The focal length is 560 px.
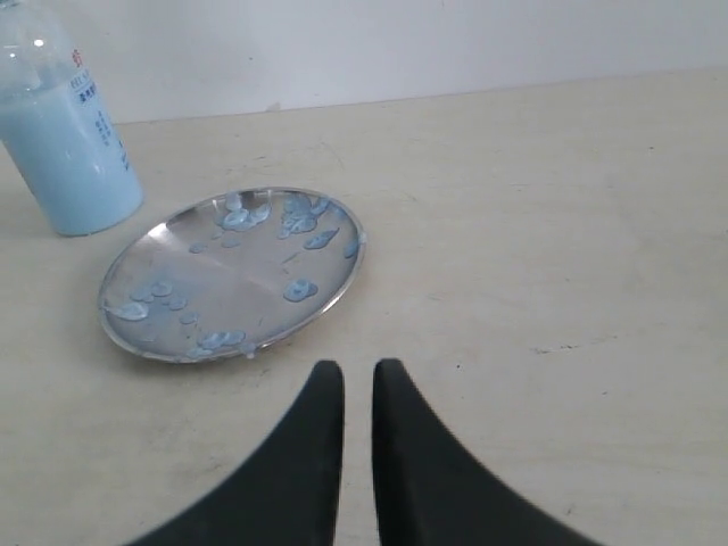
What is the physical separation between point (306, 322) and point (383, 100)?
37.7 cm

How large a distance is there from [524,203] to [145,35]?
47.0cm

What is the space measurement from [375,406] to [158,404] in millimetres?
282

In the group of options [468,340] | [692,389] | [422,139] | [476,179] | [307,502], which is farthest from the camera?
[422,139]

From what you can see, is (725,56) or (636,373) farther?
(725,56)

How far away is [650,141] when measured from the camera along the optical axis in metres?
0.503

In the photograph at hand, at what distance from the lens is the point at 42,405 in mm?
356

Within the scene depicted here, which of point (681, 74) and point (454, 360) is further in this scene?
point (681, 74)

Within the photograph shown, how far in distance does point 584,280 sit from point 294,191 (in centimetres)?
24.9

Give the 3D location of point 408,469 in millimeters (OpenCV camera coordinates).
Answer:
(6, 30, 77)

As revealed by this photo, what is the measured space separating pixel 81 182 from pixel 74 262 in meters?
0.068

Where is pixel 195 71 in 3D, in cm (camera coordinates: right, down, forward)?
(-19.6, -20.6, 66.2)

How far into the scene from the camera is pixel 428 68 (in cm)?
62.9

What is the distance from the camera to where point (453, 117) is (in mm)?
600

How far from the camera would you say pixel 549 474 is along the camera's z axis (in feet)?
0.891

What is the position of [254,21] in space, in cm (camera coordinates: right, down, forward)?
(-11.8, -24.7, 61.8)

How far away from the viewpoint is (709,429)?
278 mm

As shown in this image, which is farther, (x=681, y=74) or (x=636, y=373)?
(x=681, y=74)

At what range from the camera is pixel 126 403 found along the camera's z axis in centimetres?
34.7

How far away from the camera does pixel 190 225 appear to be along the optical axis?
0.485m

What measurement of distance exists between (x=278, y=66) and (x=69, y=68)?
0.810 feet

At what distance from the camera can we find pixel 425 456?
80mm

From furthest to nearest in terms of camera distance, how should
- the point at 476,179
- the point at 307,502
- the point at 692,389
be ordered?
1. the point at 476,179
2. the point at 692,389
3. the point at 307,502
